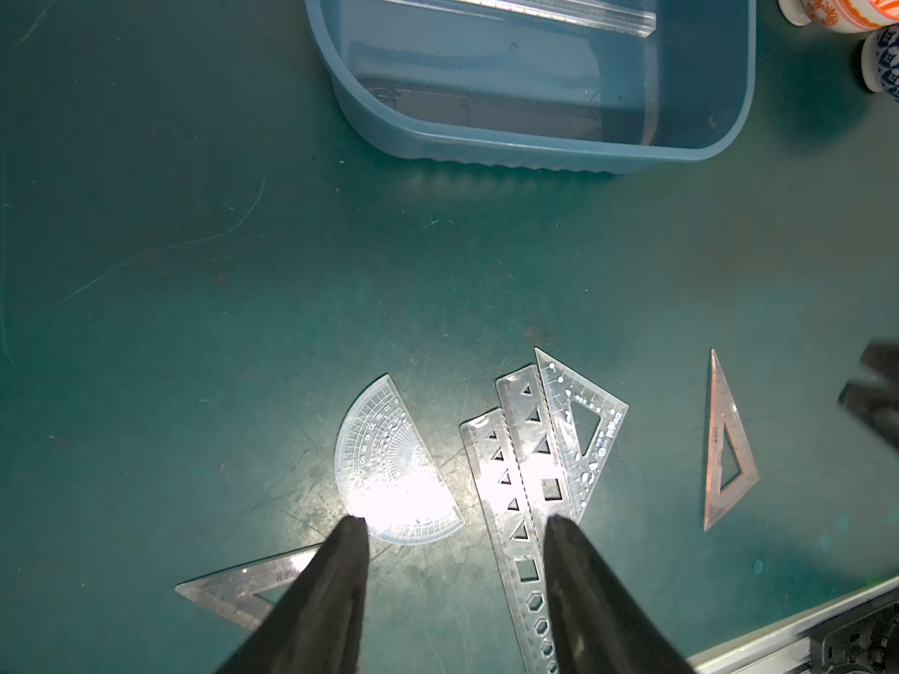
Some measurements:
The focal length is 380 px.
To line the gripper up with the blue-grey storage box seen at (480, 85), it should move 0.6 inches right and 4.2 inches up.
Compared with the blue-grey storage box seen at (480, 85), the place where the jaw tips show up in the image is lower.
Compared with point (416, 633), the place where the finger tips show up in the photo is higher.
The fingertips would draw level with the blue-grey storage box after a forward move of 8.2 inches.
